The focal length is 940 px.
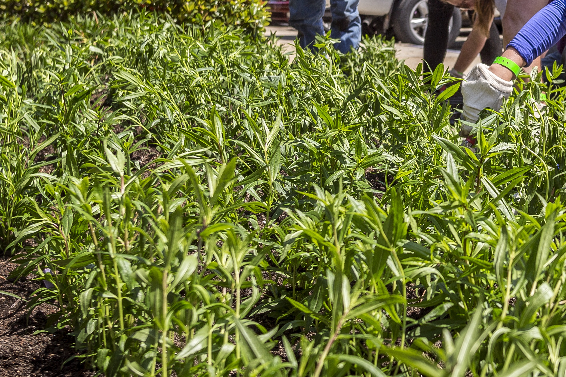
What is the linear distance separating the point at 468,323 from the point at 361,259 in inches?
9.2

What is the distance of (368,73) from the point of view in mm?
3654

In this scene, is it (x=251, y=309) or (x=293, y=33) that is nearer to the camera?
(x=251, y=309)

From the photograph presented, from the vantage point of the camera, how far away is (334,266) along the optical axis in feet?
5.26

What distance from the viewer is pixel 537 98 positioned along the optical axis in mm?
2711

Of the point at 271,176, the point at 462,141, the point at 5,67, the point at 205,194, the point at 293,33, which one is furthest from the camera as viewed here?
the point at 293,33

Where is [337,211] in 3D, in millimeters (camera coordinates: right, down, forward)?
(108, 44, 1838)

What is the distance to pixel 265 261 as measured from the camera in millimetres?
2189

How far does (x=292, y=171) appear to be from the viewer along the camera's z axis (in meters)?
2.54

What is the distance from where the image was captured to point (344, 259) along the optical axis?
5.65 ft

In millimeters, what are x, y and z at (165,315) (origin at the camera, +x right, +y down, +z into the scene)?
(-185, 202, 1550)

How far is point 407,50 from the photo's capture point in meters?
10.7

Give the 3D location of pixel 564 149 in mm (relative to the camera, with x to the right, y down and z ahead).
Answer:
(760, -105, 2476)

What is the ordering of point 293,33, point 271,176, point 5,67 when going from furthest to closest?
point 293,33
point 5,67
point 271,176

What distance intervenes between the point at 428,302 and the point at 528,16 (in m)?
3.06

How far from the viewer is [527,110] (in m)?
2.56

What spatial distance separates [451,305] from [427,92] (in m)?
1.51

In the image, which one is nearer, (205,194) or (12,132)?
(205,194)

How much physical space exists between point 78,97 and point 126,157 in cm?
108

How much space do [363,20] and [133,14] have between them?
5900 millimetres

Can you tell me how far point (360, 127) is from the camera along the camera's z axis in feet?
9.43

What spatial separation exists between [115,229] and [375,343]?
710 mm
